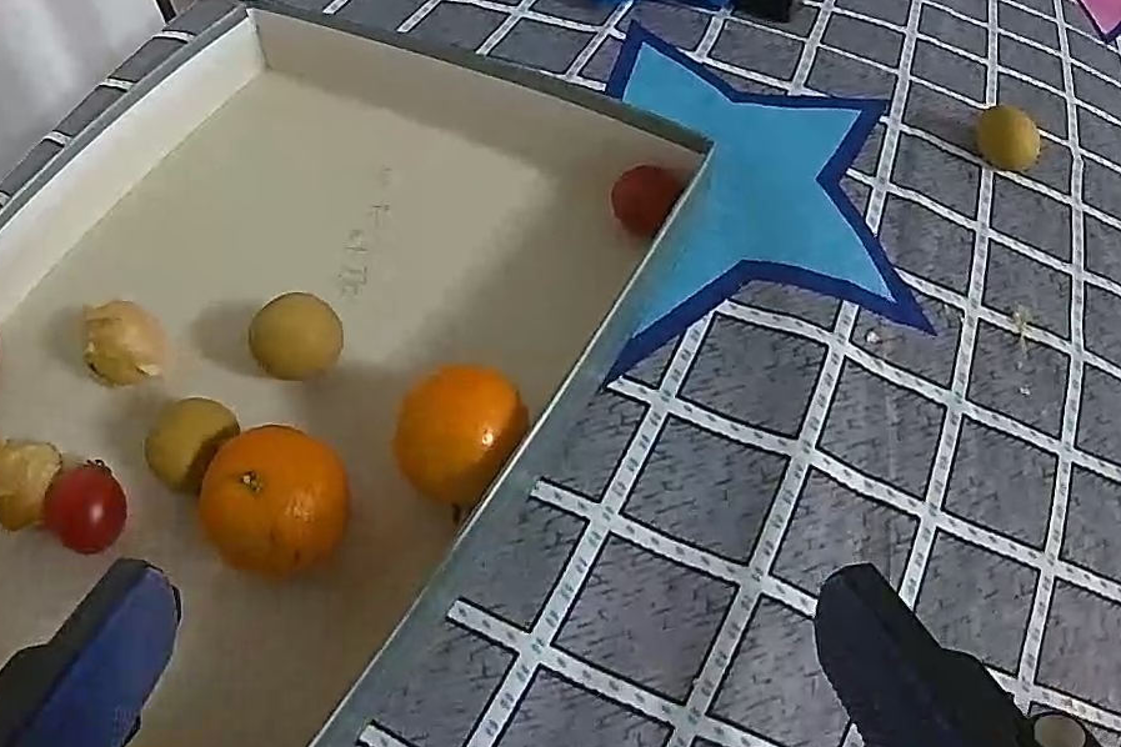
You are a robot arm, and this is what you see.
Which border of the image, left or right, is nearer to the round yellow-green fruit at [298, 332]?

left

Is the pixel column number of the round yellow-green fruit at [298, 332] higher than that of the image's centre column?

no

